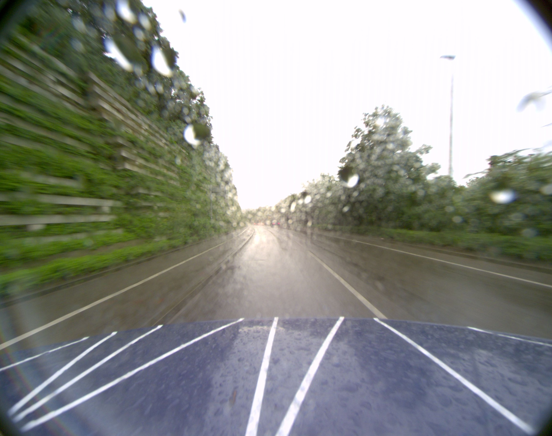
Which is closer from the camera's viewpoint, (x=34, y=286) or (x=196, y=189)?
(x=34, y=286)

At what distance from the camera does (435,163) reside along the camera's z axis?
13031mm

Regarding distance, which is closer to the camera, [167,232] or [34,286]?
[34,286]

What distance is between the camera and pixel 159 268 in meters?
6.25

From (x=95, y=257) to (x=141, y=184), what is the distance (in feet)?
14.2

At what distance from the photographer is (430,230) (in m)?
9.97

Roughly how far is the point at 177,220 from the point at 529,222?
1504 centimetres

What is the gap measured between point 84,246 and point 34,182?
2.16m

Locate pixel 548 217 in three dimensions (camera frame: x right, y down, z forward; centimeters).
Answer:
(820, -7, 585)

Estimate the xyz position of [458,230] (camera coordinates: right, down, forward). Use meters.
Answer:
(8.70, 0.51, 9.29)

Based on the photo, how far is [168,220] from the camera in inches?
414

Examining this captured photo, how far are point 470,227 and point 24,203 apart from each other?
48.1 feet

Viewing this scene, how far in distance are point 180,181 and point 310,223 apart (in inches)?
799

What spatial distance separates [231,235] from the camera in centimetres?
1935

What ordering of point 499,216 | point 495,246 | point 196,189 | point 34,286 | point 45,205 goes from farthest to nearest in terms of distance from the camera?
1. point 196,189
2. point 499,216
3. point 495,246
4. point 45,205
5. point 34,286

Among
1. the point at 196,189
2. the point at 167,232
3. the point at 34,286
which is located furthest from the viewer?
the point at 196,189

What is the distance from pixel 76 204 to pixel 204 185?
15891 millimetres

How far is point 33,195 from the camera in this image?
17.4 feet

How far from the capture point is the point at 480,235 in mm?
7095

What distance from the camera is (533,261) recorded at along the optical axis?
16.5 ft

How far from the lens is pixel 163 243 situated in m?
9.22

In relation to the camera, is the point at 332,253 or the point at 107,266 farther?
the point at 332,253

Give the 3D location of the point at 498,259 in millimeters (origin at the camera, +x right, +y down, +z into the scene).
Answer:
(6562, 1161, 5738)
